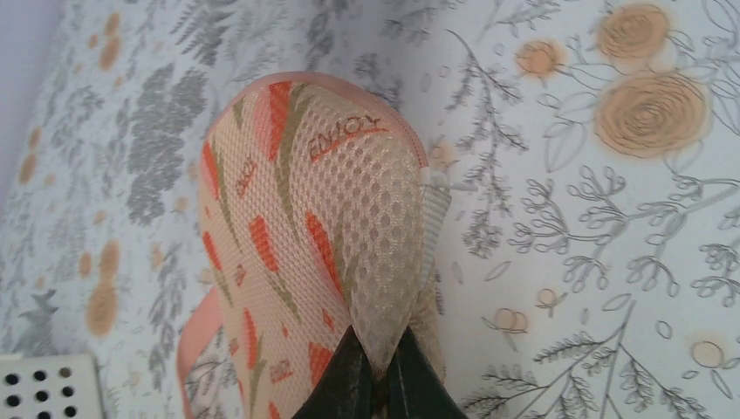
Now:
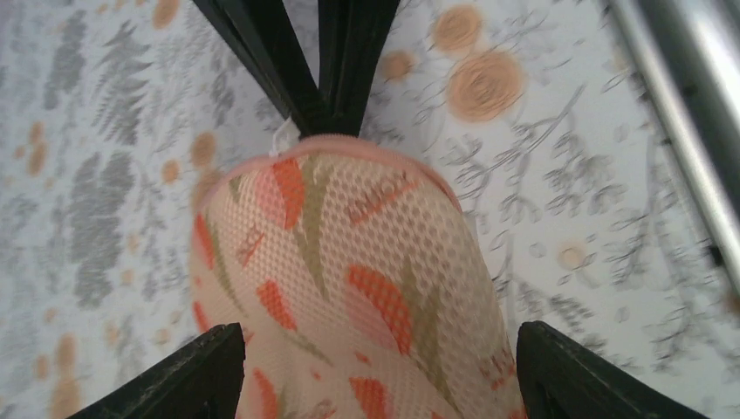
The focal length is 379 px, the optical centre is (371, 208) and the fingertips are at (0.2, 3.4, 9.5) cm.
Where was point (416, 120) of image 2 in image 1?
[549, 133]
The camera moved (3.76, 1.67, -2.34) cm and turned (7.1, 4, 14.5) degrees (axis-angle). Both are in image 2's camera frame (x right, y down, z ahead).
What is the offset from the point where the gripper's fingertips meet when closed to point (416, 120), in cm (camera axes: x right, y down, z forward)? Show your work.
Same point in image 1: (549, 133)
Lens distortion: small
Without the rotation = (549, 133) rotated by (-7.1, -4, -14.5) degrees = (497, 145)
Disparity in x = 497 - 416 = 81 px
Pixels from centre = 497 - 371 = 126 px
Depth = (focal length * move right - pixels from centre * move ahead) / disparity = (379 * 3.76 - 126 * (-2.34)) / 81 = (1425.04 - (-294.84)) / 81 = 1719.88 / 81 = 21.2 cm
Right of the camera = (x - centre x) * depth / focal length = (416 - 371) * 21.2 / 379 = 2.5 cm
Down from the camera = (y - centre y) * depth / focal length = (120 - 208) * 21.2 / 379 = -4.9 cm
Offset = (right, down, depth) - fingertips = (2.5, -4.9, 21.2) - (0.2, 3.4, 9.5) = (2.3, -8.3, 11.7) cm
Would the fingertips close on that exact spot? no
